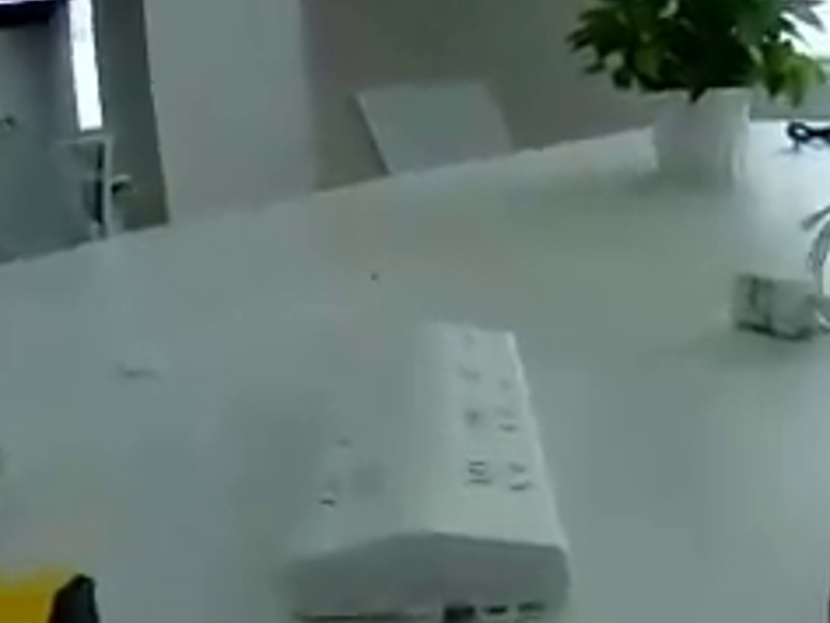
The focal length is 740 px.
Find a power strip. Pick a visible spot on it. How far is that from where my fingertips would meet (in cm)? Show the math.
Where the fingertips would meet: at (437, 526), depth ~ 12.4 cm
Power strip: at (432, 470), depth ~ 25.9 cm
Forward = object depth - fingertip depth = 25.9 - 12.4 = 13.5 cm
Right of the fingertips ~ -0.5 cm
Down from the fingertips ~ 3.3 cm
Total distance = sqrt(forward**2 + right**2 + down**2) = sqrt(13.5**2 + (-0.5)**2 + 3.3**2) = 13.9 cm
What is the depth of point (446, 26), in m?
3.641
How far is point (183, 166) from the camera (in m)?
3.110
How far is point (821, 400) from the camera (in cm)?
34.1
